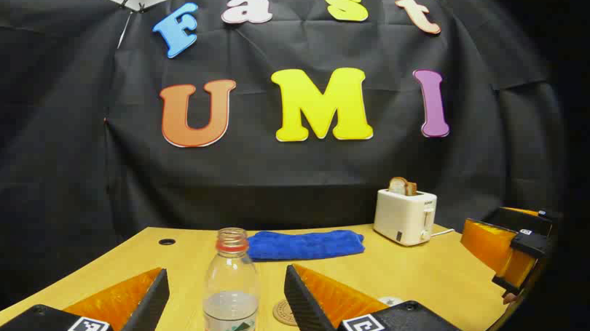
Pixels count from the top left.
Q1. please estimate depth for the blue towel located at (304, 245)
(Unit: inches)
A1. 23.2 inches

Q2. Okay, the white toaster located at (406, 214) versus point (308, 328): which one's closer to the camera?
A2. point (308, 328)

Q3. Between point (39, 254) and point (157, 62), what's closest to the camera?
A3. point (39, 254)

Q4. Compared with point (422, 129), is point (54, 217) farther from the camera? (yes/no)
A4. no

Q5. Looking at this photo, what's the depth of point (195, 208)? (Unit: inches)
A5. 28.9 inches

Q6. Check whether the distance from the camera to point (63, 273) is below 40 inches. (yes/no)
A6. yes

